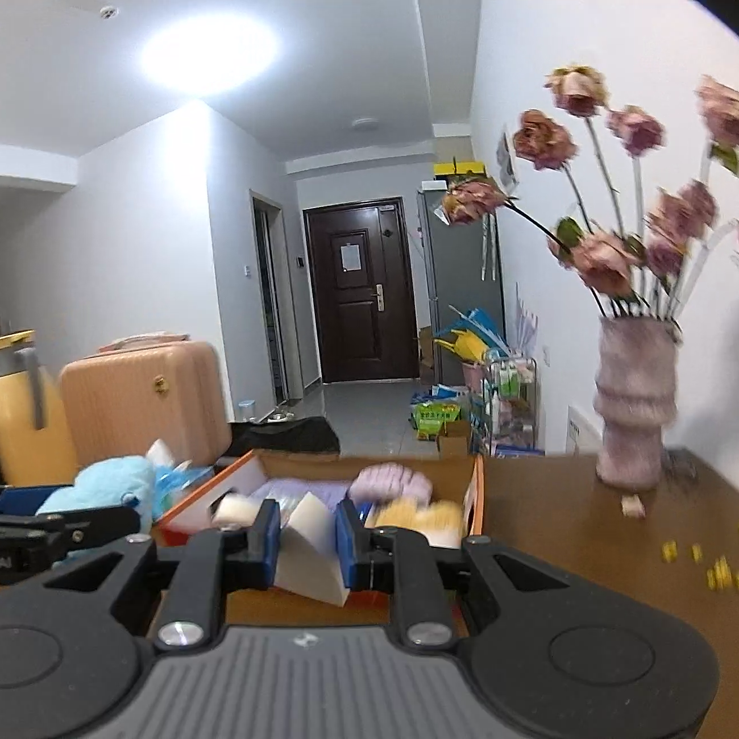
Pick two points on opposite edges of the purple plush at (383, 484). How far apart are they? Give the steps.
True size ≈ 10.3 cm
Edges: (351, 484), (431, 484)
Size in the image = 431 - 351 = 80 px
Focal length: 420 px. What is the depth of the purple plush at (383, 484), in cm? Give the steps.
Distance = focal length · true size / size in the image = 420 · 10.3 / 80 = 54.1 cm
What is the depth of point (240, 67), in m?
2.12
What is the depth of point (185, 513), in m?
0.47
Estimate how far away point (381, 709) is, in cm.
4.0
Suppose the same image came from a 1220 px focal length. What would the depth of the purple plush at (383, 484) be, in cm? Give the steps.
Distance = focal length · true size / size in the image = 1220 · 10.3 / 80 = 157.1 cm
